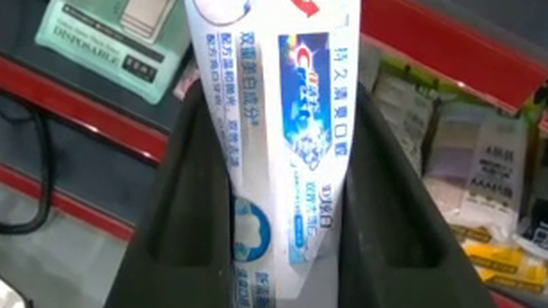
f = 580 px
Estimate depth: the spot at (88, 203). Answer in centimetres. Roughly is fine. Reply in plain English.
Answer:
From where the picture was taken, the spot at (88, 203) is about 108cm away.
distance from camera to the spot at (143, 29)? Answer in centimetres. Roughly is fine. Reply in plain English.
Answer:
The z-distance from the camera to the spot at (143, 29) is 70cm.
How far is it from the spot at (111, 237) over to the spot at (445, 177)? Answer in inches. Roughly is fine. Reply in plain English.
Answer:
The vector from the spot at (111, 237) to the spot at (445, 177) has a length of 27in.
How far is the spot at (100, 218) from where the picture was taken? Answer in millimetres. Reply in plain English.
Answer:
The spot at (100, 218) lies at roughly 1093mm from the camera.
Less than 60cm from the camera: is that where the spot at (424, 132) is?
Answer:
no
